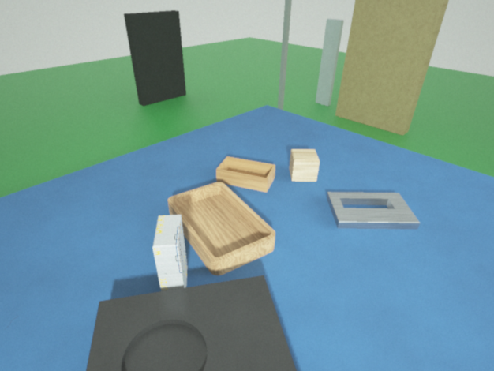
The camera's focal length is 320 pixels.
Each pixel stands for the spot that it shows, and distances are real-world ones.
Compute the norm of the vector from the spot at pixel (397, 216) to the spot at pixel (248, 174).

19.2 cm

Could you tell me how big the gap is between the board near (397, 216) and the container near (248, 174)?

7.3 cm

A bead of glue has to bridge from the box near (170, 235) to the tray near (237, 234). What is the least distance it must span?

1.6 cm

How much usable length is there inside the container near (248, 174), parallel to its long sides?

6.5 cm

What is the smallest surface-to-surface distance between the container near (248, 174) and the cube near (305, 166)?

2.2 cm

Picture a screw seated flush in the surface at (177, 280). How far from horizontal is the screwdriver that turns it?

0°

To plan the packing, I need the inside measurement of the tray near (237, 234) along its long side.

10.9 cm

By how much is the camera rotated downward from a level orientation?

33°

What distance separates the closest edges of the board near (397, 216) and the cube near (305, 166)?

3.8 cm

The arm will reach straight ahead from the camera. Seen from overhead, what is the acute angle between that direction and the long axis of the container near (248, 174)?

71°

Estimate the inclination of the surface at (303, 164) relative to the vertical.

2°

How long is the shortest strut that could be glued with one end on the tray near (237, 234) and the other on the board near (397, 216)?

7.8 cm

